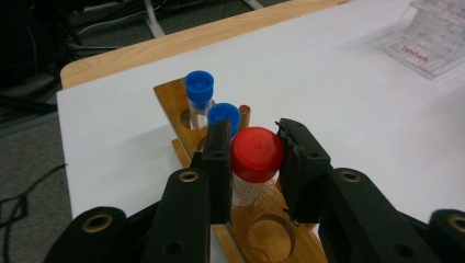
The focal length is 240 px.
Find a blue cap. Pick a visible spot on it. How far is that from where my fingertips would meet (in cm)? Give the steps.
Where the fingertips would meet: at (252, 147), depth ≈ 11.4 cm
Blue cap: at (199, 80), depth ≈ 13.5 cm
Forward = object depth − fingertip depth = 13.5 − 11.4 = 2.1 cm
Right of the fingertips ≈ -2.9 cm
Down from the fingertips ≈ -3.7 cm
Distance = √(forward² + right² + down²) = √(2.1² + (-2.9)² + (-3.7)²) = 5.1 cm
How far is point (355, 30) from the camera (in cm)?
39.7
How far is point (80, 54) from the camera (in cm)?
144.3
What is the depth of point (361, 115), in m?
0.279
